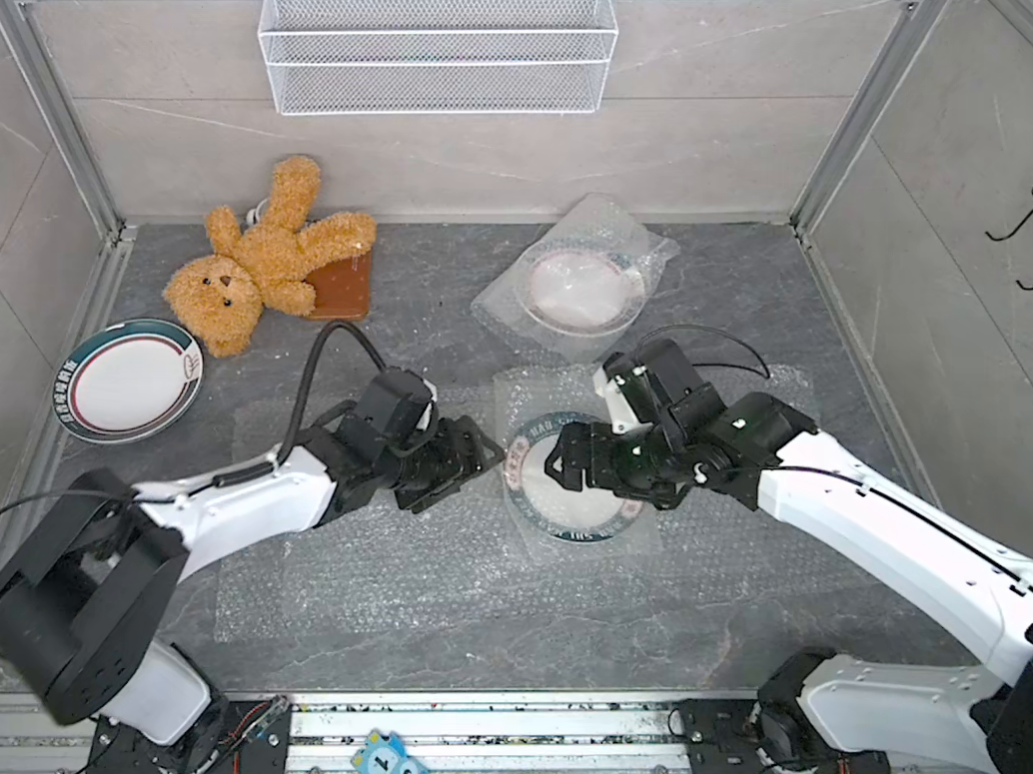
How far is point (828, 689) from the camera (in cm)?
61.8
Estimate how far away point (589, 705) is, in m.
0.78
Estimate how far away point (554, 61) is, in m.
0.90
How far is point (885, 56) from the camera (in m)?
1.02
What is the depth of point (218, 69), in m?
1.04
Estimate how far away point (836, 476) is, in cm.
52.2
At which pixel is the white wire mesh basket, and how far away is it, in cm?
(515, 58), 89.6 cm
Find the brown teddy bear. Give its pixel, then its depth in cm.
(220, 302), 101.9 cm
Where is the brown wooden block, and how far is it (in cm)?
(343, 285), 110.7 cm
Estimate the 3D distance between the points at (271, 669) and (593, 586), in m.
0.38
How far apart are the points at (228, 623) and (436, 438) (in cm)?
32.3
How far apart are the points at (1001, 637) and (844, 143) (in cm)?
87.4
